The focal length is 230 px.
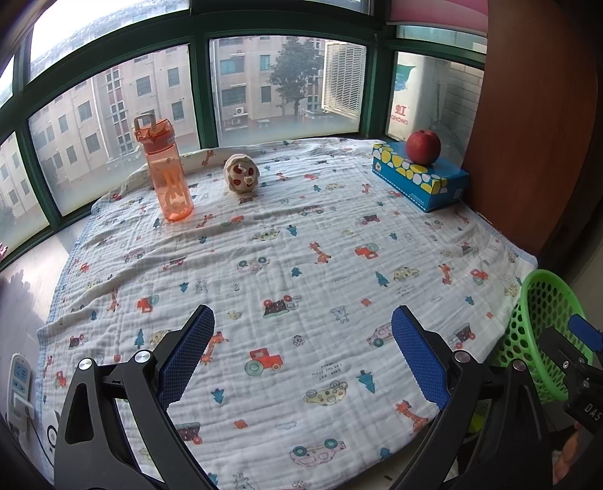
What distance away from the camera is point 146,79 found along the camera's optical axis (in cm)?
41.4

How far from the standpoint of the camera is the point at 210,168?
62.1cm

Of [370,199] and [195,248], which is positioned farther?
[370,199]

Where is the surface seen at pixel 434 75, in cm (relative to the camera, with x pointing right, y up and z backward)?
(60.9, 78.2, -73.5)

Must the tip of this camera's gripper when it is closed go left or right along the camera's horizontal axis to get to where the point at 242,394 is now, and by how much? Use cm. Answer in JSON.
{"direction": "left", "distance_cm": 6.9}

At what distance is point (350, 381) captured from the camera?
0.752 ft

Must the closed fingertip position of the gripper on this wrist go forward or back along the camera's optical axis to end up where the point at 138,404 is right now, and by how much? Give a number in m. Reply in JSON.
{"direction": "back", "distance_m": 0.089}

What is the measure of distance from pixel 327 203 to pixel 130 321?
44.1 centimetres

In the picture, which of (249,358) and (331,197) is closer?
(249,358)

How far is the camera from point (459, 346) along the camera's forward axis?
24.3 centimetres

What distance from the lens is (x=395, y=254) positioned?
0.381m

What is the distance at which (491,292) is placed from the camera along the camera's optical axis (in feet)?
0.984

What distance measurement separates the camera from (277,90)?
61.8 cm

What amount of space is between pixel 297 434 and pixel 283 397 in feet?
0.154

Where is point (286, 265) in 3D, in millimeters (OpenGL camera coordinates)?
(-26, -35, -364)

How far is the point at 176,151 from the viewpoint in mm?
380

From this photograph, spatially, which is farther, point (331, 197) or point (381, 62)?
point (381, 62)

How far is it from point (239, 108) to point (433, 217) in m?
0.614

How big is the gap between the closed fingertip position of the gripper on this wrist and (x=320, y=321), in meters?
0.177

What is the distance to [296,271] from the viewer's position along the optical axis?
355mm

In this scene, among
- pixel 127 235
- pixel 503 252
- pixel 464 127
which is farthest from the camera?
pixel 464 127

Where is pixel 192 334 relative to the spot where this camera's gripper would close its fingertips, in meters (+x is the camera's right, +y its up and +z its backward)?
(-0.047, -0.004, 0.045)

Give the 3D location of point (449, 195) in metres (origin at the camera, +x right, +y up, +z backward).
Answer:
(0.348, 0.114, -0.468)

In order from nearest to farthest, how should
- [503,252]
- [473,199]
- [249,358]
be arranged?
[249,358] < [503,252] < [473,199]

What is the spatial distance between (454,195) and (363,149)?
0.351 metres

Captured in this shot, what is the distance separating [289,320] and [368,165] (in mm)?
531

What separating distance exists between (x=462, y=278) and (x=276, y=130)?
688mm
